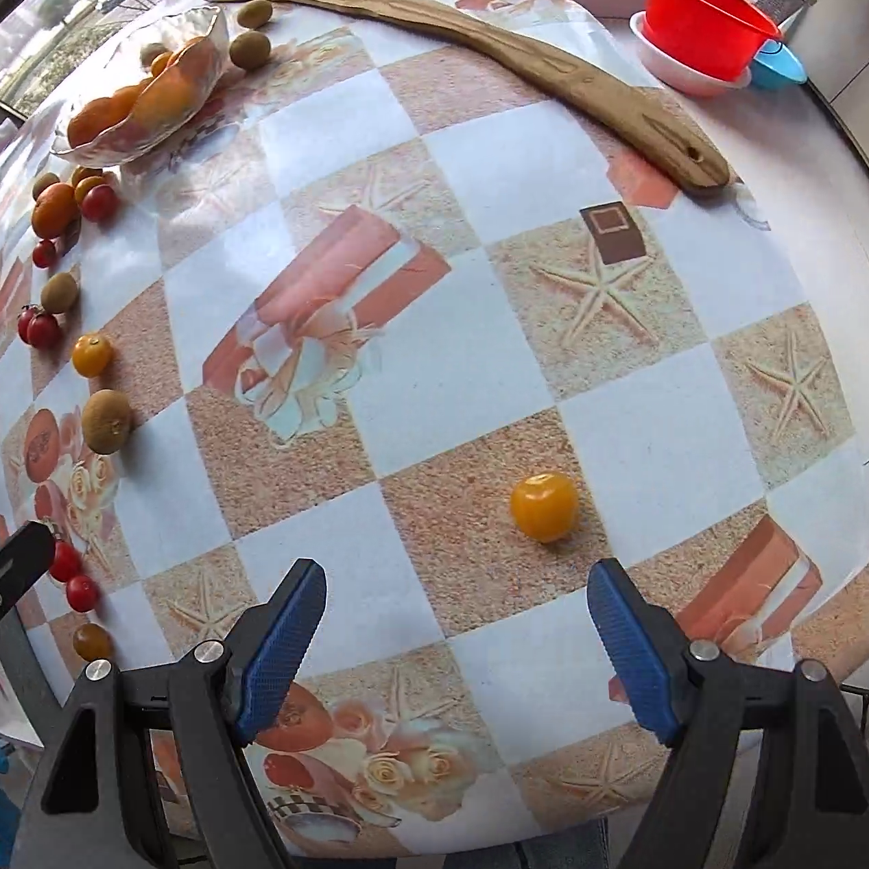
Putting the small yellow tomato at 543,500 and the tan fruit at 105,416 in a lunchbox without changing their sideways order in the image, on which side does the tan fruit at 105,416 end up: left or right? Left.
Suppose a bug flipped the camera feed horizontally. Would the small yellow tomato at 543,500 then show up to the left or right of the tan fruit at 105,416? Left.
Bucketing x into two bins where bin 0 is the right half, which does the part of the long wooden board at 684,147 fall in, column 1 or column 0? Column 0.
